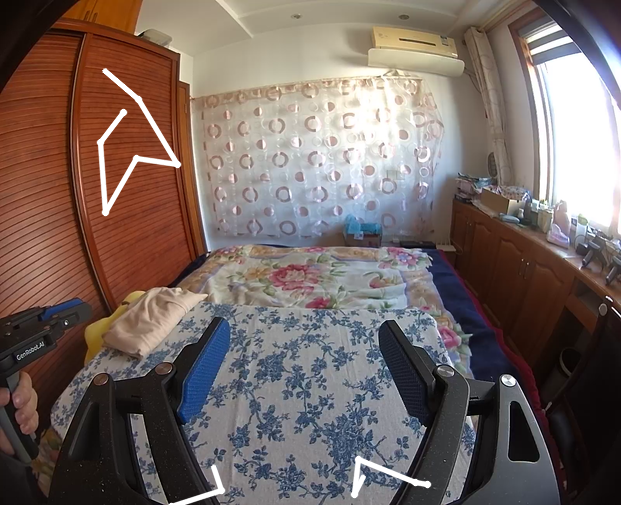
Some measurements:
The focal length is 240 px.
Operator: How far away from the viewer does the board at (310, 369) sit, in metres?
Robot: 0.346 m
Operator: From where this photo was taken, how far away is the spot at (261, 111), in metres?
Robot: 1.831 m
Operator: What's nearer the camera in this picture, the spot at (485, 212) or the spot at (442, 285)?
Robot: the spot at (442, 285)
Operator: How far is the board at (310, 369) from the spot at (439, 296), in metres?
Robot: 0.834 m
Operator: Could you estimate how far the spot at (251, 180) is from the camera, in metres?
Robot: 2.092 m
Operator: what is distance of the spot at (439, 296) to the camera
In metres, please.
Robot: 0.933 m
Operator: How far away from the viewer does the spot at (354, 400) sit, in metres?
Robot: 0.284 m
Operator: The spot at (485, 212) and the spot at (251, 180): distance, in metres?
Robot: 1.977 m
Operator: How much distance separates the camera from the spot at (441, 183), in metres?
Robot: 1.824 m
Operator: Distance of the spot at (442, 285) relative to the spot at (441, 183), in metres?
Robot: 1.281 m
